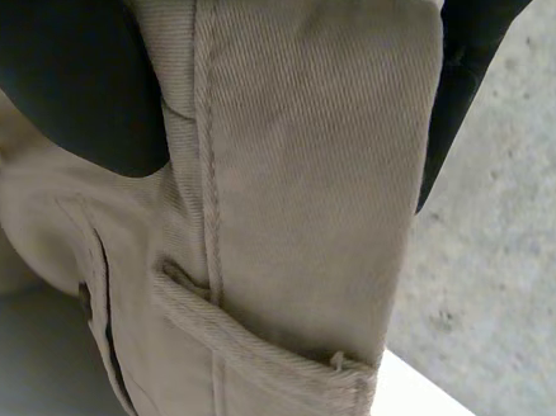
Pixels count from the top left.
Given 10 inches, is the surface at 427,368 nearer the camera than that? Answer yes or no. no
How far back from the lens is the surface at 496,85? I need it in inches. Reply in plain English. From the lens, the surface at 496,85 is about 22.4 inches away.
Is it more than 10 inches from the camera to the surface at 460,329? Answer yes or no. yes
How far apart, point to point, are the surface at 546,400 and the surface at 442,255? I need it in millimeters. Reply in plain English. In the real scene, the surface at 546,400 and the surface at 442,255 are separated by 187 millimeters, point to point.
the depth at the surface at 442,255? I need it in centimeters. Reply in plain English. From the viewpoint of this photo, the surface at 442,255 is 60.1 centimeters away.
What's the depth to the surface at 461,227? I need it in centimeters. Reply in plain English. In this image, the depth of the surface at 461,227 is roughly 59.1 centimeters.
